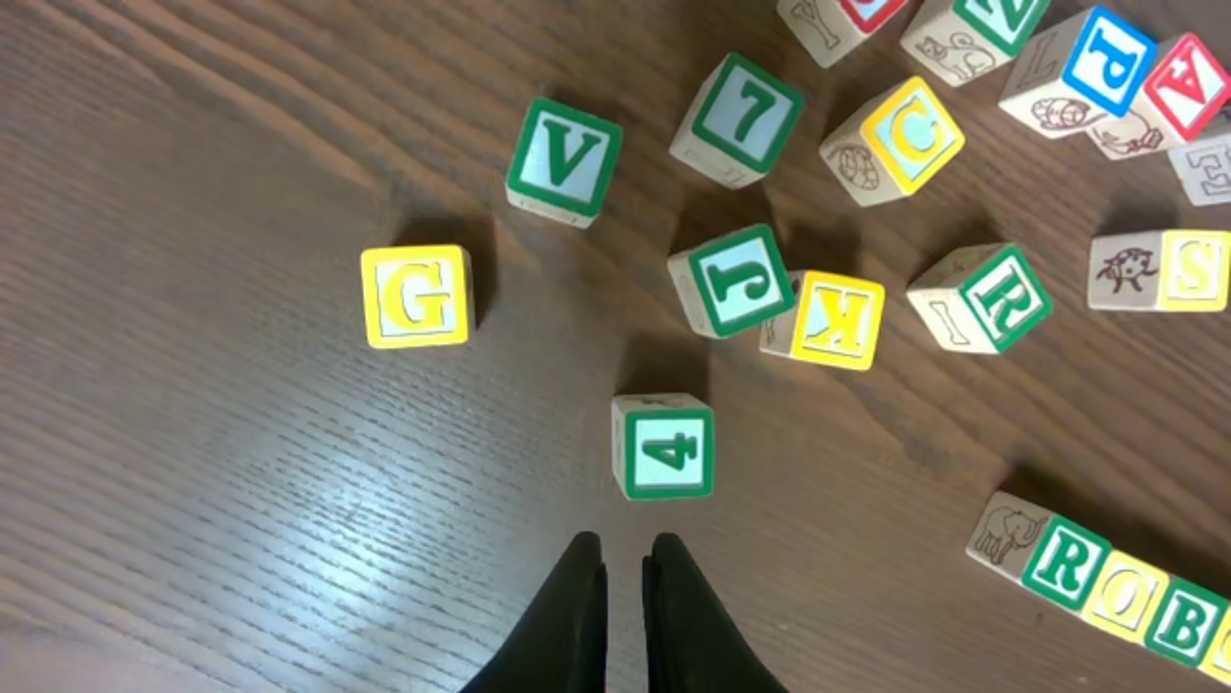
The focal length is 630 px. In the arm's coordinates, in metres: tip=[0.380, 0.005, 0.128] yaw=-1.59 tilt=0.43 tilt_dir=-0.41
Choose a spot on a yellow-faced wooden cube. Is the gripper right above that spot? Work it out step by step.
Yellow-faced wooden cube: pixel (416, 278)
Going straight down, the gripper lands at: (551, 418)
Error right in the picture ≈ -0.043 m
Error up in the picture ≈ 0.048 m
Picture right, in the arm's axes = (cos(yaw), sin(yaw)) = (cos(-1.59), sin(-1.59)) = (-0.019, -1.000)
Picture up, in the arm's axes = (-sin(yaw), cos(yaw)) = (1.000, -0.019)
Move = error right × picture right + error up × picture up = -0.043 × (-0.019, -1.000) + 0.048 × (1.000, -0.019) = (0.049, 0.042) m
Goal = tip + move = (0.380, 0.005) + (0.049, 0.042) = (0.429, 0.047) m
Length of the move = √(0.049² + 0.042²) = 0.065 m
Lined up (within 0.02 m)? 0.065 ≥ 0.02, so no
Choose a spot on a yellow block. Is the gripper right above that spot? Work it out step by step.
Yellow block: pixel (1130, 588)
Going straight down, the gripper lands at: (551, 418)
Error right in the picture ≈ 0.220 m
Error up in the picture ≈ -0.065 m
Picture right, in the arm's axes = (cos(yaw), sin(yaw)) = (cos(-1.59), sin(-1.59)) = (-0.019, -1.000)
Picture up, in the arm's axes = (-sin(yaw), cos(yaw)) = (1.000, -0.019)
Move = error right × picture right + error up × picture up = 0.220 × (-0.019, -1.000) + (-0.065) × (1.000, -0.019) = (-0.069, -0.219) m
Goal = tip + move = (0.380, 0.005) + (-0.069, -0.219) = (0.311, -0.214) m
Length of the move = √((-0.069)² + (-0.219)²) = 0.230 m
Lined up (within 0.02 m)? 0.230 ≥ 0.02, so no
